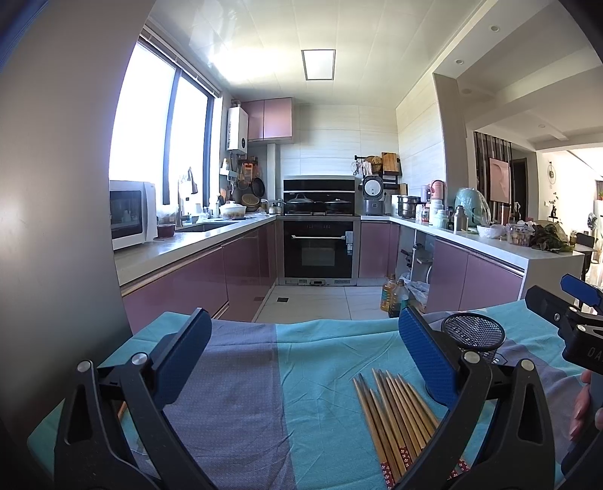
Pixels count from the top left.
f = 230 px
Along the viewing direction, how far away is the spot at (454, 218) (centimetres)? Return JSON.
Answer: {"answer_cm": 123}
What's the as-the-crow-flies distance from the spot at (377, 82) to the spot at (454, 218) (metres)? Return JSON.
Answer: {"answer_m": 1.67}
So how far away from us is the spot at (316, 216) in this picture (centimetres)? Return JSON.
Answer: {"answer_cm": 234}
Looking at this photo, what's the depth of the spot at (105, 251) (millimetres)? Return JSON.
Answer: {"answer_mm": 318}
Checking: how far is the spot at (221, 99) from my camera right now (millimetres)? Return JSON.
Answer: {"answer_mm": 1976}
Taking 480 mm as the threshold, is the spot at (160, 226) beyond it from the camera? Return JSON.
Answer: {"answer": true}
